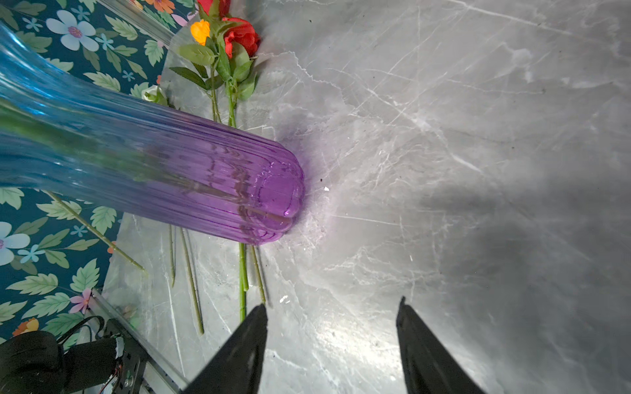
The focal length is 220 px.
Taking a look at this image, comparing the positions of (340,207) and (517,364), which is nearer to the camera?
(517,364)

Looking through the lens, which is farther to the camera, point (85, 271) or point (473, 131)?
point (85, 271)

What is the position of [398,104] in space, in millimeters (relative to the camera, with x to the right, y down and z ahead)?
(62, -73, 199)

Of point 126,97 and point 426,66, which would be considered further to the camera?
point 426,66

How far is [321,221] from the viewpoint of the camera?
0.219 metres

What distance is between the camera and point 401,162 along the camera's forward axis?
0.611 ft

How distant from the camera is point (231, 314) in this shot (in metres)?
0.263

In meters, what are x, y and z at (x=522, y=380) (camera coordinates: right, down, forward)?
(0.106, 0.098, 0.121)

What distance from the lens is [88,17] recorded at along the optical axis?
1.939ft

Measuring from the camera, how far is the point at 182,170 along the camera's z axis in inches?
6.59

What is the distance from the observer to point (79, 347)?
13.97 inches

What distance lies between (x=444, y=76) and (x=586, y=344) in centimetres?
17.9

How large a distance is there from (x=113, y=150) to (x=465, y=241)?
24.3cm

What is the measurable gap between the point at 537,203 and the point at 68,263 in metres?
0.902

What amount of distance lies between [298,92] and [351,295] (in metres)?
0.231

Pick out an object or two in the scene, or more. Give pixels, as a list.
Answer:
- purple-blue glass vase (204, 177)

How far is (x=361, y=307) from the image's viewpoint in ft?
0.587

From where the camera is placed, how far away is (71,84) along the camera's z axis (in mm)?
142
